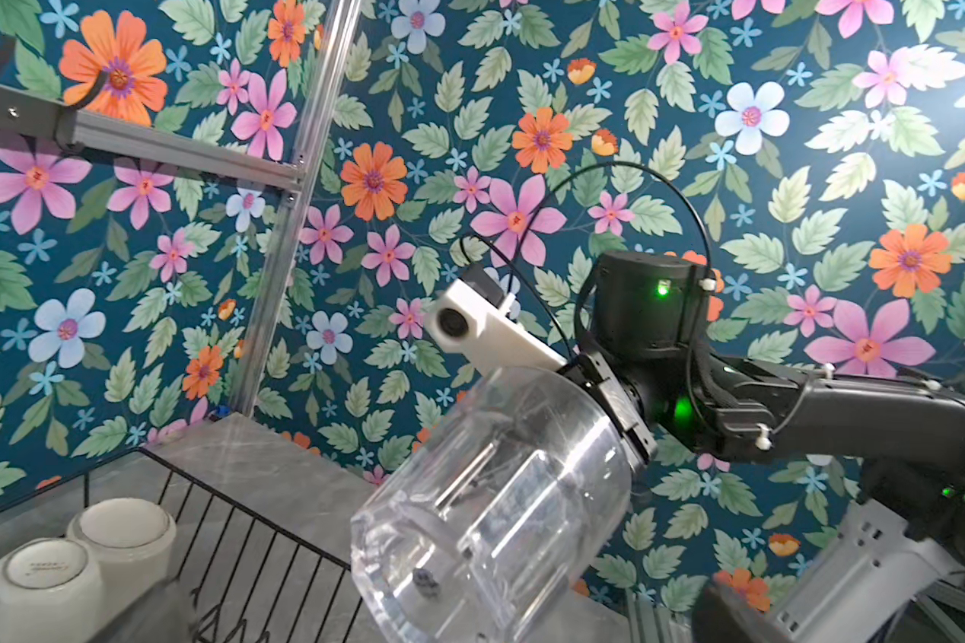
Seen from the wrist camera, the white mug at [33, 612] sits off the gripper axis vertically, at 0.220 m down.
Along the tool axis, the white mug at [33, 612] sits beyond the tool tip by 0.151 m.
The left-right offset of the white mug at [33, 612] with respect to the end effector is 0.267 m to the left.
